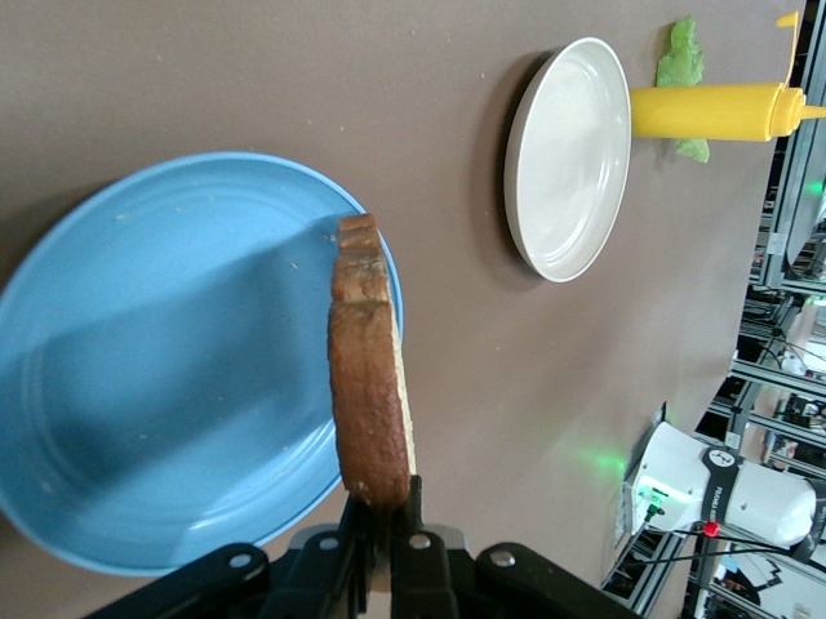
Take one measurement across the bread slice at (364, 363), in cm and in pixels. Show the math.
Actual size ≈ 2.0 cm
Opposite edges: (331, 367), (401, 359)
Size in the image = √((401 − 331)² + (367 − 359)²) = 70 px
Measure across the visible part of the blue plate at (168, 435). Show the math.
Actual size ≈ 18.3 cm
Opposite edges: (152, 574), (190, 156)
Size in the image = √((190 − 152)² + (574 − 156)²) = 420 px
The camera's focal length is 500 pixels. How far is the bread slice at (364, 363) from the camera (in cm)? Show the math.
Depth = focal length × actual size / size in the image = 500 × 2.0 / 70 = 14.3 cm
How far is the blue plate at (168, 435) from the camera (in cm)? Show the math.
Depth = focal length × actual size / size in the image = 500 × 18.3 / 420 = 21.8 cm
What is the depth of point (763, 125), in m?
0.448
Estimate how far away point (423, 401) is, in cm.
38.7
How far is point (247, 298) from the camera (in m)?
0.244
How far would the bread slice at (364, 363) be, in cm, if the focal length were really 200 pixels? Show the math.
Depth = focal length × actual size / size in the image = 200 × 2.0 / 70 = 5.7 cm
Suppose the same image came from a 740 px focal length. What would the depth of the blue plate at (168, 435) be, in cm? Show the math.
Depth = focal length × actual size / size in the image = 740 × 18.3 / 420 = 32.2 cm
